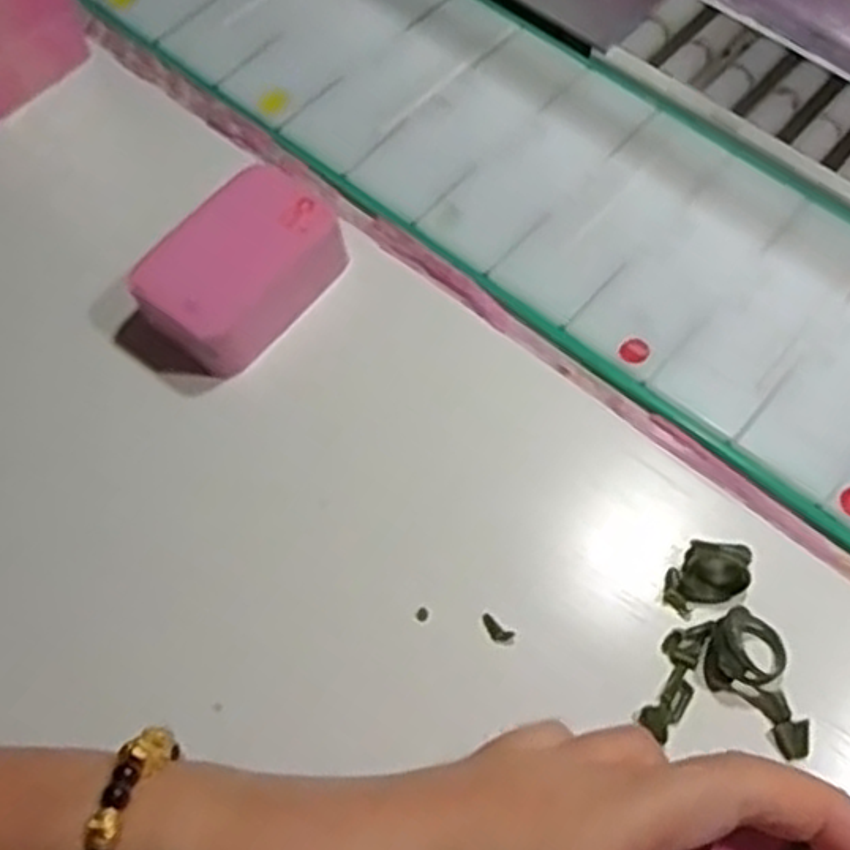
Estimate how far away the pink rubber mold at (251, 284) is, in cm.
38.3
